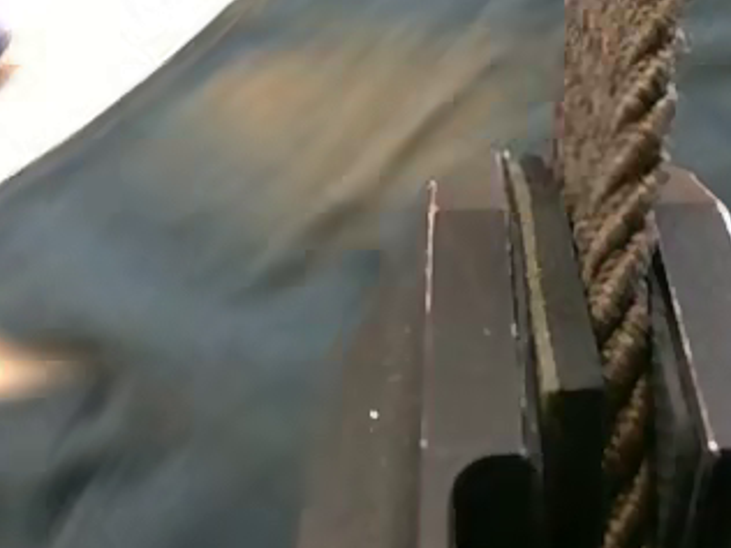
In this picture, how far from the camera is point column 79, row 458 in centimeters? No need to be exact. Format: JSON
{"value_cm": 30}
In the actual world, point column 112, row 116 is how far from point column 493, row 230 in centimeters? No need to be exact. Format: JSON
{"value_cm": 42}
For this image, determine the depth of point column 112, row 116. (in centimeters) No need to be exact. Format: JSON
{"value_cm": 47}
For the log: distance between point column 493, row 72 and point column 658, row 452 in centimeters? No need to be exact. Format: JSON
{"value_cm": 31}
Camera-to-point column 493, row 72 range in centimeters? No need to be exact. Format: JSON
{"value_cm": 36}
